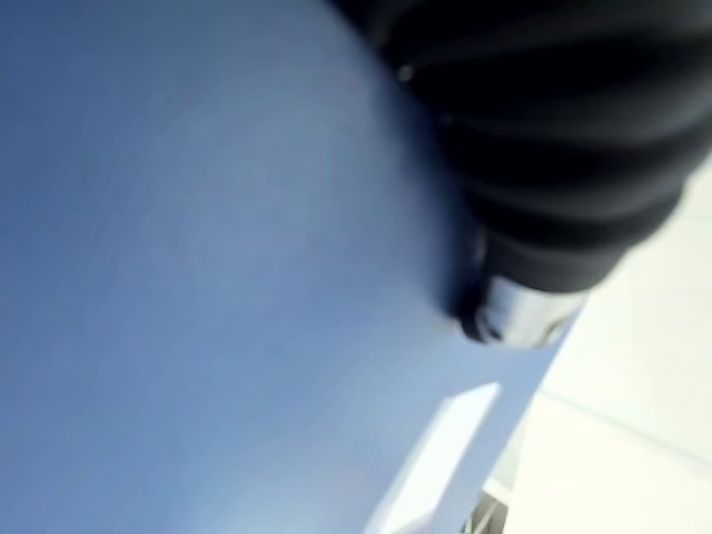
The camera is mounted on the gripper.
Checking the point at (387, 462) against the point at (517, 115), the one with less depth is the point at (517, 115).
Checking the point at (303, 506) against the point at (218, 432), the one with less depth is the point at (218, 432).
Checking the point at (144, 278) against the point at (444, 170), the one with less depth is the point at (144, 278).
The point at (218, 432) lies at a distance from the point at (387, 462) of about 5.6 cm.
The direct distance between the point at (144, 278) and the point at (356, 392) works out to 4.2 cm.
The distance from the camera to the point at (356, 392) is 6.5 cm.
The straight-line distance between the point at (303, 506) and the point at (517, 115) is 8.2 cm.
